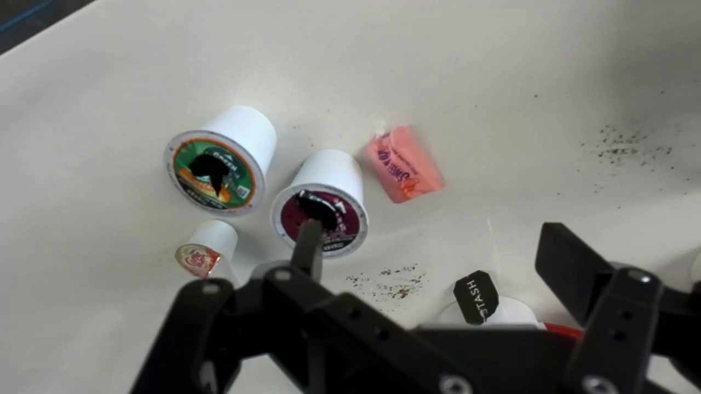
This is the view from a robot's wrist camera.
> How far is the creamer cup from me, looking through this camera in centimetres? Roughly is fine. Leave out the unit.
26
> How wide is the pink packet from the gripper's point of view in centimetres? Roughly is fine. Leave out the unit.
3
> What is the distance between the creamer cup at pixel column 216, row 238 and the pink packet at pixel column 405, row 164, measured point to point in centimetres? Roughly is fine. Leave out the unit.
13
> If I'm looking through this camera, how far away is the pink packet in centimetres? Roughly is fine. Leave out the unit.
22
